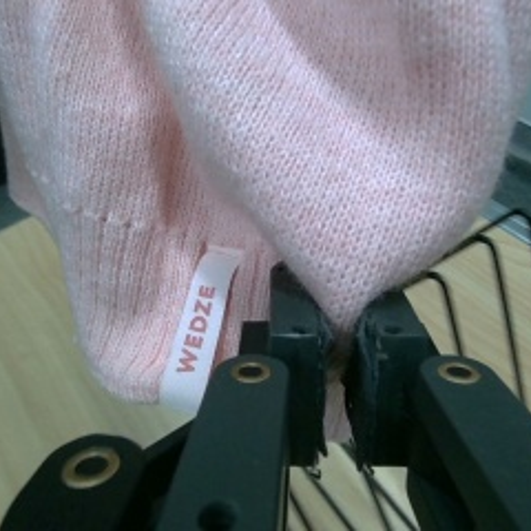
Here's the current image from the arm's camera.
> Which horizontal direction in the frame leads the white WEDZE label to the fabric at 273,127? Return JSON.
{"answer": "right"}
> Looking at the gripper camera image, is the white WEDZE label narrower than 3 cm? Return JSON.
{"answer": true}
> On screen, must the fabric at 273,127 move down or up to reach the white WEDZE label? Return JSON.
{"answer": "down"}
